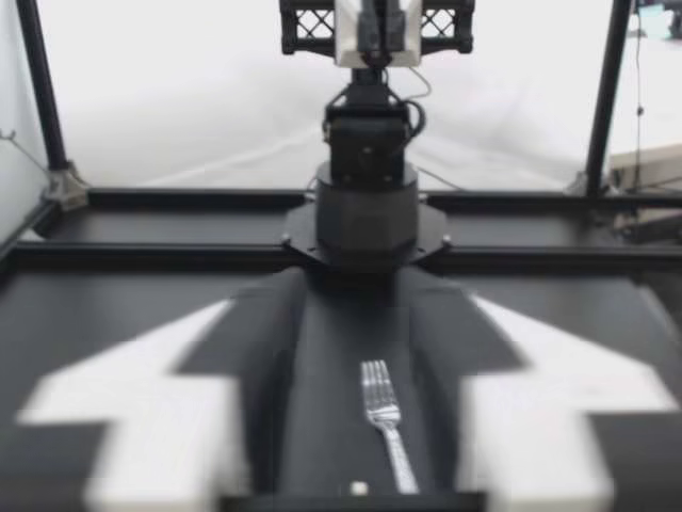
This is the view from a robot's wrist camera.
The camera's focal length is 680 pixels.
- depth order pixel (600, 316) vs pixel (517, 224) - farther: pixel (517, 224)
- proximity winner pixel (467, 148) vs pixel (664, 98): pixel (467, 148)
- real distance pixel (232, 22) to pixel (204, 189): 25.1cm
- closer to camera (pixel (20, 373) vs pixel (232, 22)): pixel (20, 373)
- camera depth of pixel (204, 189): 97.8cm
- pixel (517, 224) / pixel (664, 98) distance: 69.2cm
- 3D distance between pixel (600, 316) and pixel (20, 373): 56.7cm
